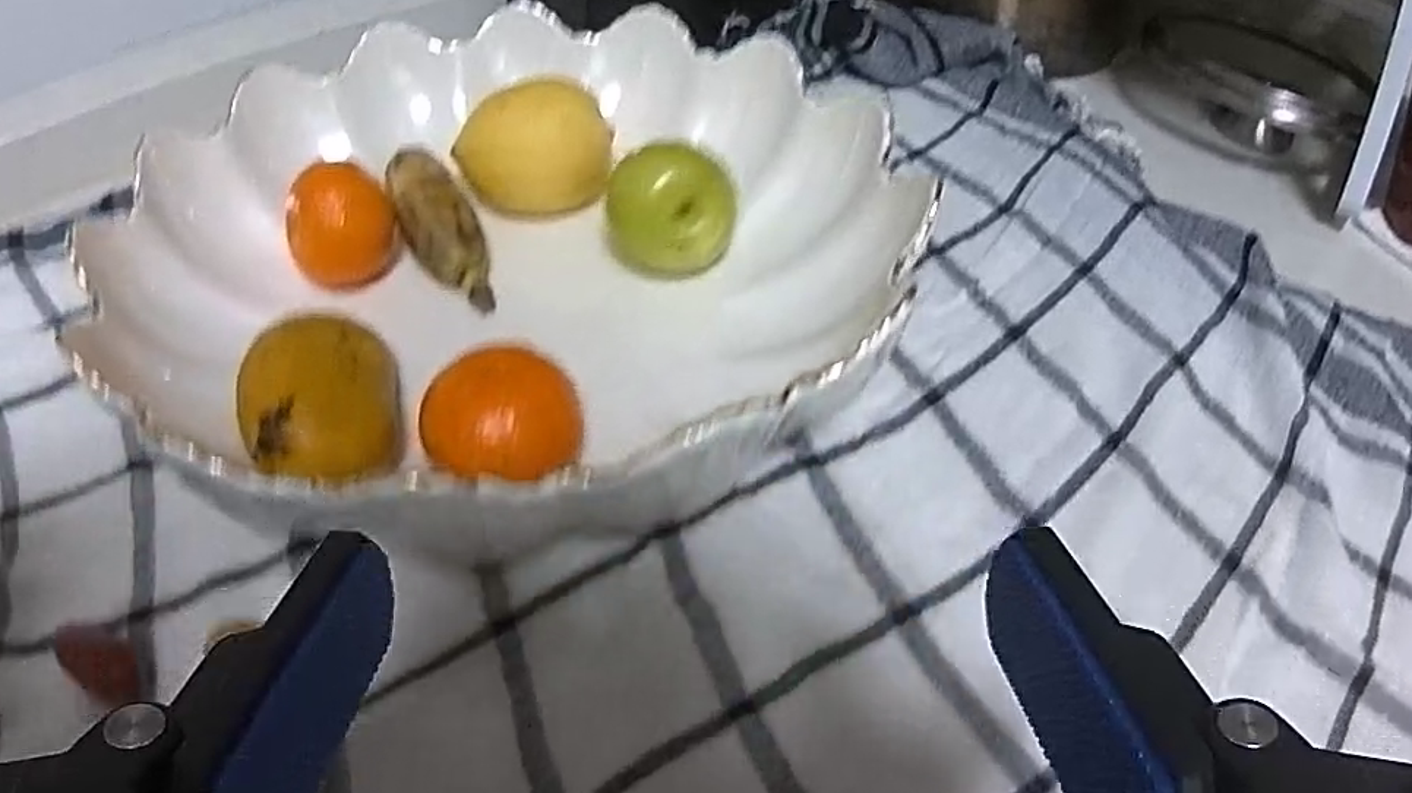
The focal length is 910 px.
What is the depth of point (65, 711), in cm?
18.5
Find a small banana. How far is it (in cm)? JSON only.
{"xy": [436, 223], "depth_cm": 32.2}
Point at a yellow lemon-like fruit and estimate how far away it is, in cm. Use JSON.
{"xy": [531, 144], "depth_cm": 34.1}
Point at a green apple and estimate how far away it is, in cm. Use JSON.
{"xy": [670, 207], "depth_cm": 31.6}
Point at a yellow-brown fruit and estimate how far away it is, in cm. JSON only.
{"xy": [318, 392], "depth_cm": 22.4}
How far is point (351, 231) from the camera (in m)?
0.31
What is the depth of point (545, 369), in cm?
24.3
